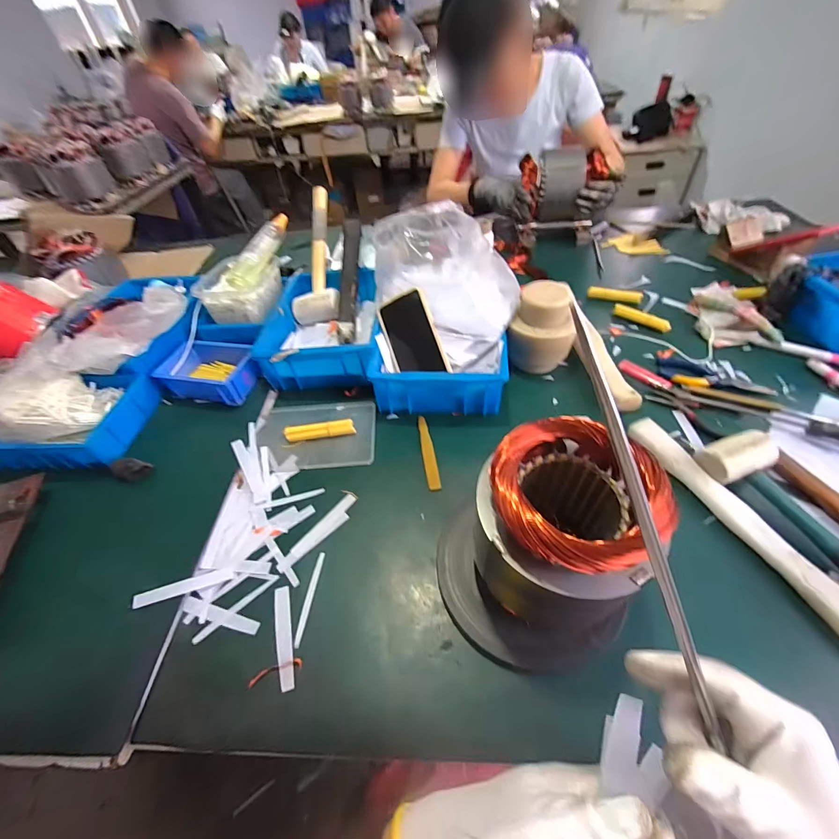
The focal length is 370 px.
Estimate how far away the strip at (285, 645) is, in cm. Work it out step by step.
Edges: (280, 587), (287, 692)
Physical span parallel to the image plane ≈ 10.9 cm
Apparent span = sqrt((287 - 280)^2 + (692 - 587)^2) = 105 px
Distance from the camera = focal length * physical span / apparent span = 370 * 10.9 / 105 = 38.4 cm
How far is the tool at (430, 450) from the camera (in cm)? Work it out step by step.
Edges: (420, 416), (436, 491)
Physical span parallel to the image plane ≈ 10.9 cm
Apparent span = sqrt((436 - 420)^2 + (491 - 416)^2) = 77 px
Distance from the camera = focal length * physical span / apparent span = 370 * 10.9 / 77 = 52.4 cm
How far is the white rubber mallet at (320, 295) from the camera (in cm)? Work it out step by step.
Edges: (316, 185), (315, 325)
Physical span parallel to the image plane ≈ 27.5 cm
Apparent span = sqrt((316 - 315)^2 + (325 - 185)^2) = 140 px
Distance from the camera = focal length * physical span / apparent span = 370 * 27.5 / 140 = 72.7 cm
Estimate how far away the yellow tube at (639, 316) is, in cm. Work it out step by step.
Edges: (613, 308), (671, 329)
Physical span parallel to the image plane ≈ 11.6 cm
Apparent span = sqrt((671 - 613)^2 + (329 - 308)^2) = 62 px
Distance from the camera = focal length * physical span / apparent span = 370 * 11.6 / 62 = 69.2 cm
